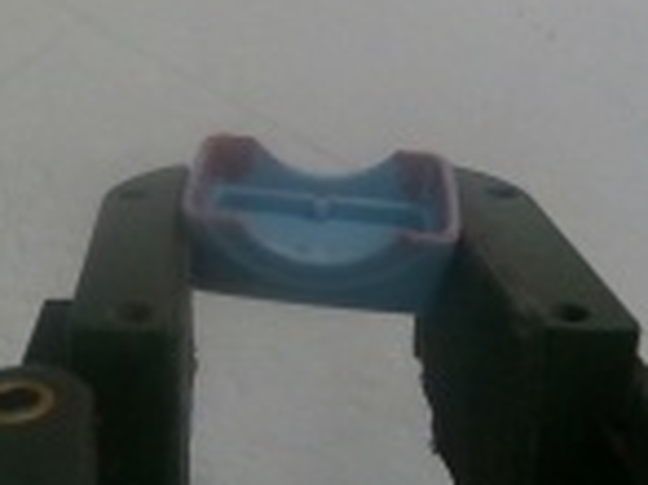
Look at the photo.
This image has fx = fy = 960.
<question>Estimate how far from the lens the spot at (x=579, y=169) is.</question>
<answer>200 mm</answer>
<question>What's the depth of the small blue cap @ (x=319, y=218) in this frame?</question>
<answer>81 mm</answer>
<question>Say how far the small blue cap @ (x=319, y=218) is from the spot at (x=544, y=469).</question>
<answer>26 mm</answer>
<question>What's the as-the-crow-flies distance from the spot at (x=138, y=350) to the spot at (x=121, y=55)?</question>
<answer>134 mm</answer>
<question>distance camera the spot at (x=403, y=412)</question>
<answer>153 mm</answer>
